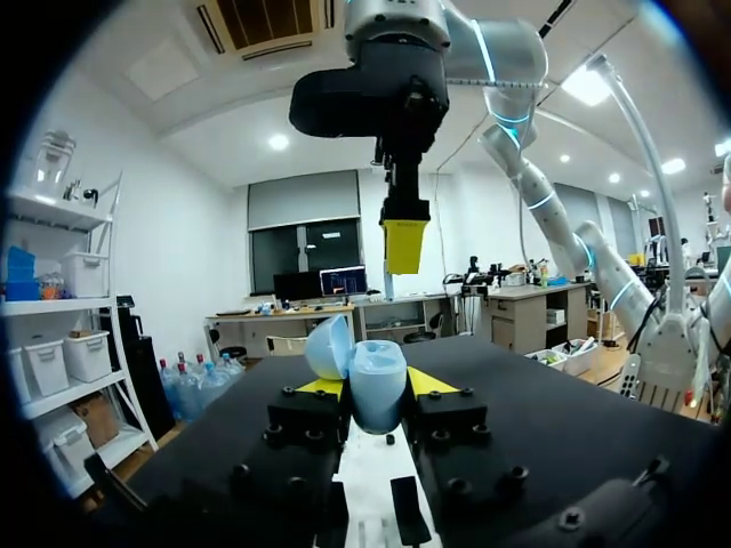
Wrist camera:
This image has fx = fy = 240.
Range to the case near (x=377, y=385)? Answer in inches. 3.6 in
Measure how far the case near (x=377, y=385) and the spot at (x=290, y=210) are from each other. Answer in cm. 319.0 cm
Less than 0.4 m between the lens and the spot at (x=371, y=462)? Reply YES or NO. YES
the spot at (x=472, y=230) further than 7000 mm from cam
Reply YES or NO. NO
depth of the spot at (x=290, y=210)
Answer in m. 2.926 m
